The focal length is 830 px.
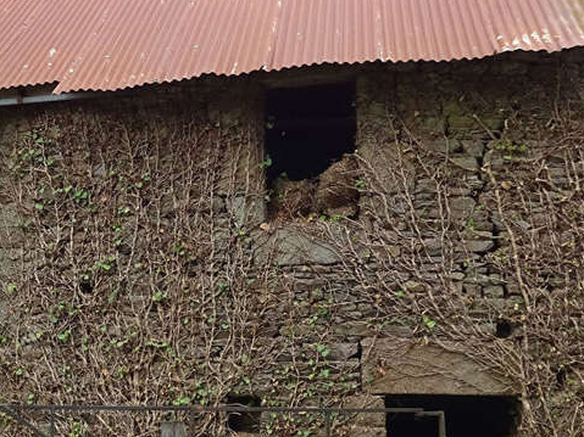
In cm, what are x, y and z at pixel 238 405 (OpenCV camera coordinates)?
(-42, 145, 637)

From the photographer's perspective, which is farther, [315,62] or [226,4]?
[226,4]

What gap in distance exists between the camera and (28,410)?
254 inches

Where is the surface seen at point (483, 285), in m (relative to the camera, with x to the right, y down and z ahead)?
(1.47, 0.53, 6.65)

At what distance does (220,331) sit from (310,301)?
2.49ft

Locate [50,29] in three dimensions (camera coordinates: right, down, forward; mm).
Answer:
(-2335, -1827, 7923)

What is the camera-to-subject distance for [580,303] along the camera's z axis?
6.57 m

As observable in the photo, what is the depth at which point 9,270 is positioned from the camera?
6.86 metres

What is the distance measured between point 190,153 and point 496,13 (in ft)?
9.00

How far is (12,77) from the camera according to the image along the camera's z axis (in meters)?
7.10

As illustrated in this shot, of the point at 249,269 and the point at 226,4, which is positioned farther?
the point at 226,4

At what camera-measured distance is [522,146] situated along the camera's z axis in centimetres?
685

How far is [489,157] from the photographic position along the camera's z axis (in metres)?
6.87

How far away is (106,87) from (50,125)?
2.38 ft

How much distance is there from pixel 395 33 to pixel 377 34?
0.15 metres

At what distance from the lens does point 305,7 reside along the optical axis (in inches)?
301

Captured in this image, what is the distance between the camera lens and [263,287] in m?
6.67

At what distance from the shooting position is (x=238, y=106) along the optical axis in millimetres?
7045

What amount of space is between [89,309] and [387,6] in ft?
12.1

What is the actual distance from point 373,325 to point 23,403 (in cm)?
291
